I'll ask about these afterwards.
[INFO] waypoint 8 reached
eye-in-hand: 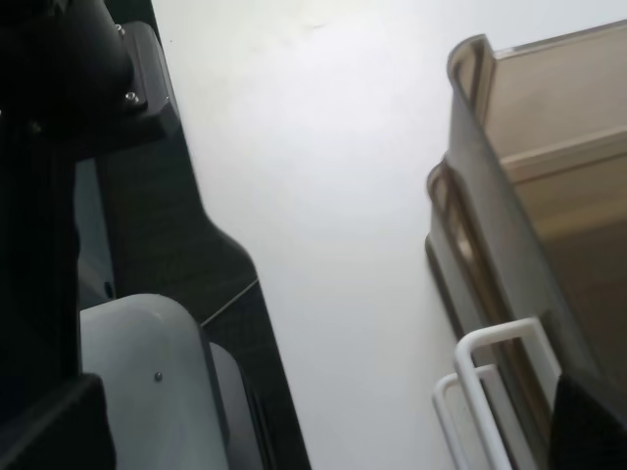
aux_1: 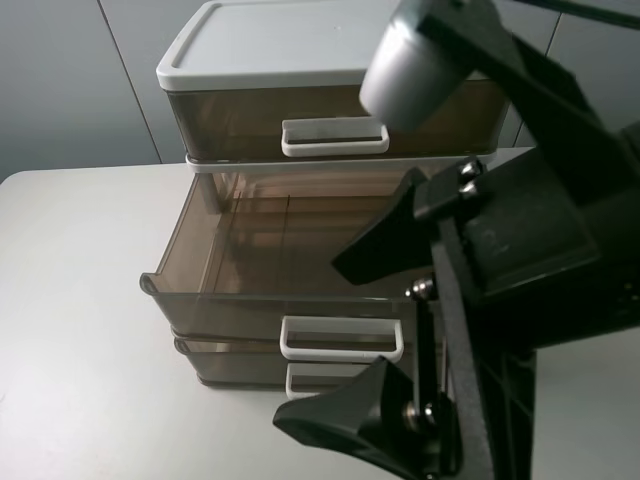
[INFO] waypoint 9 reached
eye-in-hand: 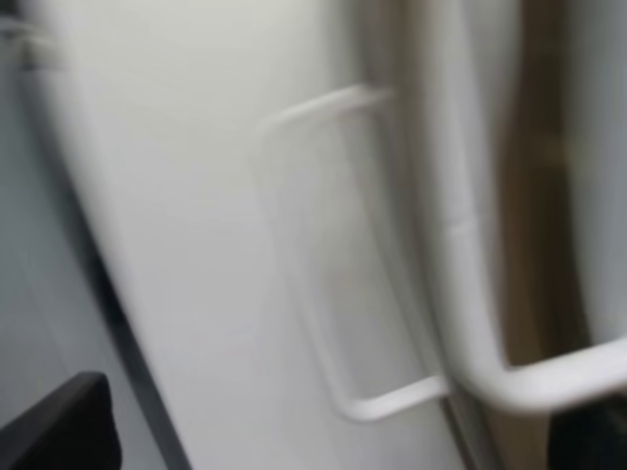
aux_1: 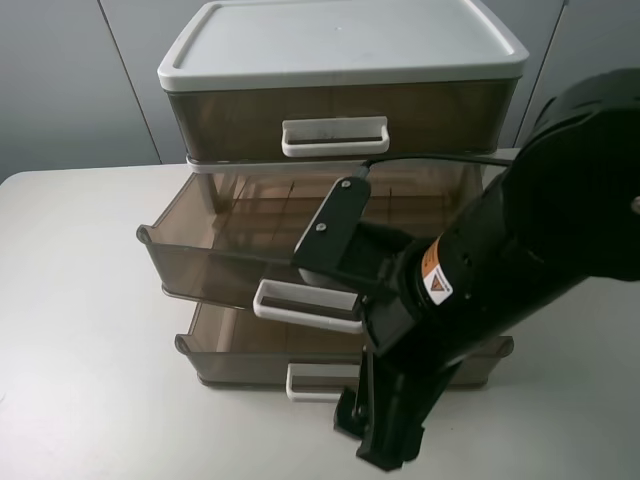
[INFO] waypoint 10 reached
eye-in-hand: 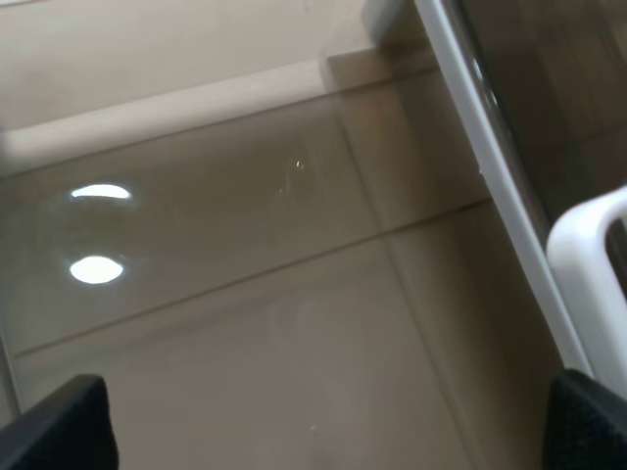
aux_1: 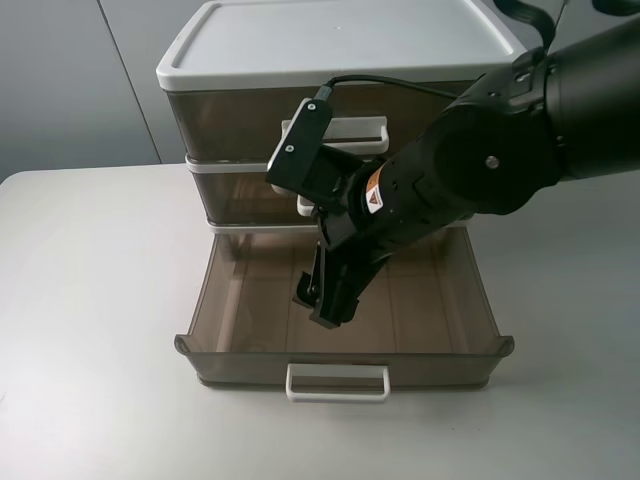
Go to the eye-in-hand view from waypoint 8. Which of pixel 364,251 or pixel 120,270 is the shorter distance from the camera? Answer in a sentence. From the camera's viewpoint, the closer of pixel 364,251 and pixel 120,270 is pixel 364,251.
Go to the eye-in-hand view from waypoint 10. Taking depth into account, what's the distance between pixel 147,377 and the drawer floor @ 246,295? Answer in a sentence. The distance separating pixel 147,377 and the drawer floor @ 246,295 is roughly 1.9 inches.
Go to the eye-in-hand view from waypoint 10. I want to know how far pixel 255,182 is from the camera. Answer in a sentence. The estimated depth of pixel 255,182 from the camera is 9.7 inches.
